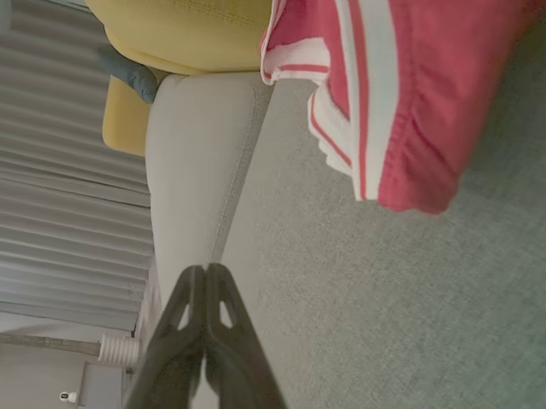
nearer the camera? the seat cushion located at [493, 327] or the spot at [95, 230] the seat cushion located at [493, 327]
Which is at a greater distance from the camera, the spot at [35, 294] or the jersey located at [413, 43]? the spot at [35, 294]
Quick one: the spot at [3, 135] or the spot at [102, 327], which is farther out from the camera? the spot at [102, 327]
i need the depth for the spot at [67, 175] ~11.4 feet
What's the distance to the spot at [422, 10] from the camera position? ~0.4 feet
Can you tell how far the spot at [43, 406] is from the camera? ~9.3 feet
